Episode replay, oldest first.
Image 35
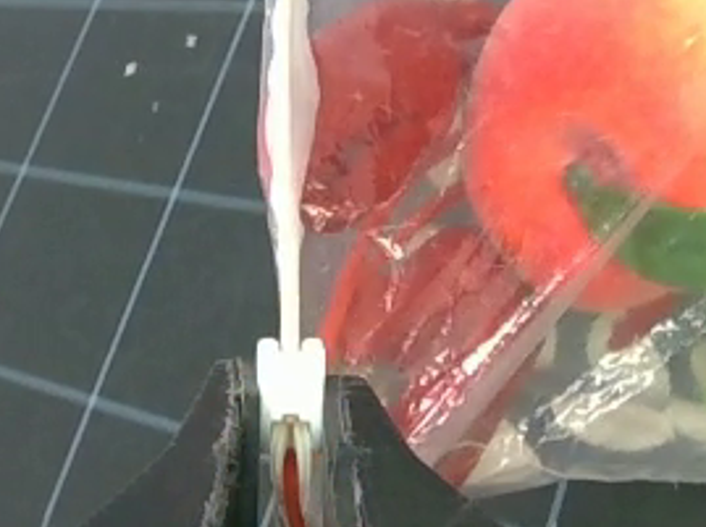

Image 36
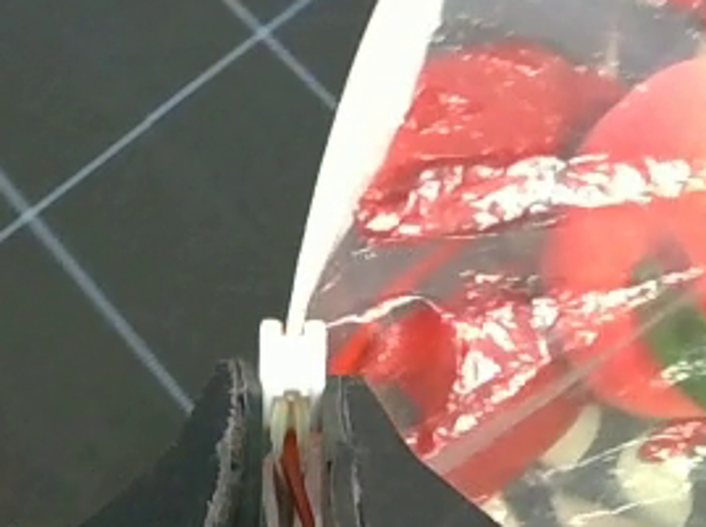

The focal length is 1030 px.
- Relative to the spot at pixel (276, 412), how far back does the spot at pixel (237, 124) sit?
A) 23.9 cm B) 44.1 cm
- A
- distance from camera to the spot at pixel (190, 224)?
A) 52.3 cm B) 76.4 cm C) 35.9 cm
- C
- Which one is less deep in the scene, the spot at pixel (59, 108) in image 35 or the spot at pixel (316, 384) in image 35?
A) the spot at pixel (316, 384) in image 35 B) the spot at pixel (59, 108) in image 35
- A
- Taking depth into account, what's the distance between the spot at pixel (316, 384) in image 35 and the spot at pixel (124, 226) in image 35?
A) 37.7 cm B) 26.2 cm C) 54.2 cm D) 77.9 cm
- A
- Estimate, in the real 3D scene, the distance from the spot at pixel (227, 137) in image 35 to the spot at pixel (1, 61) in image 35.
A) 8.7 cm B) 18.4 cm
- B
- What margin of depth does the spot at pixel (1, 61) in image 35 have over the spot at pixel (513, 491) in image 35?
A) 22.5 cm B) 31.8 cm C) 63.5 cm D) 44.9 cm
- A
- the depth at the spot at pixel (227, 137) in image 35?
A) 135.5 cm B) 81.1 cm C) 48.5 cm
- C
